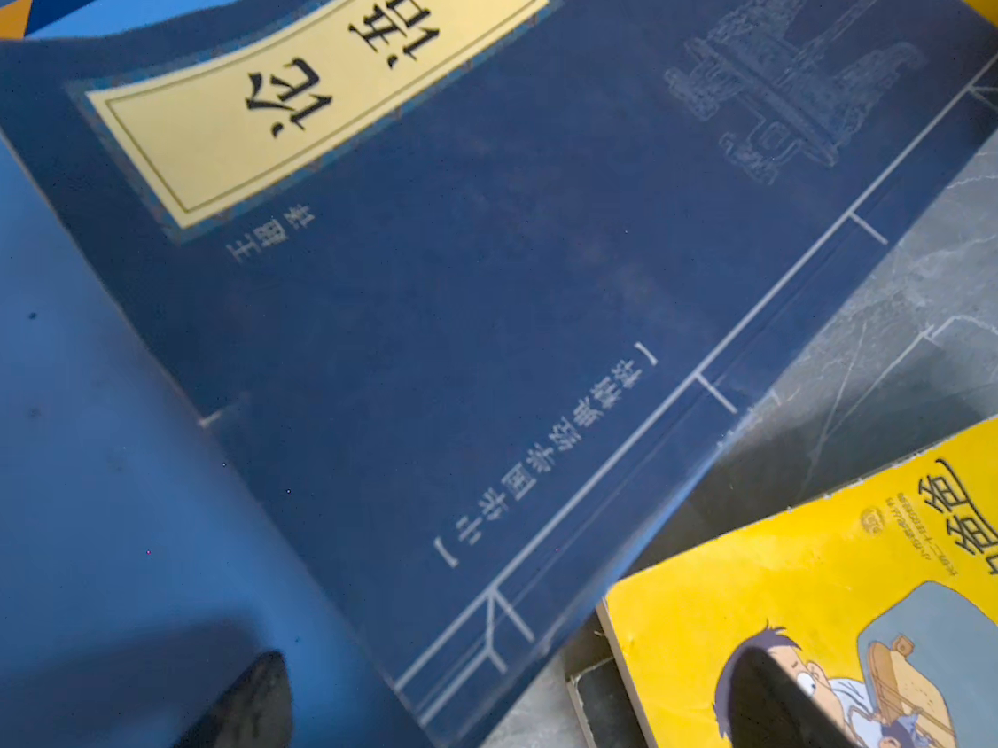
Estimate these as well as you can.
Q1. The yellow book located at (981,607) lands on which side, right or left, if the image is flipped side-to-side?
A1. left

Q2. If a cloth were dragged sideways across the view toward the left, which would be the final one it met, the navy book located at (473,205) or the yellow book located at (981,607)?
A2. the navy book

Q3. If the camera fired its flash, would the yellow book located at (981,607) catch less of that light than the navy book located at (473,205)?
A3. yes

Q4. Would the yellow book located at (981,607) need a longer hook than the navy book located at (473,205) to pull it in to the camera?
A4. yes

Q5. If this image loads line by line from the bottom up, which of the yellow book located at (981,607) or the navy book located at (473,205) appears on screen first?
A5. the yellow book

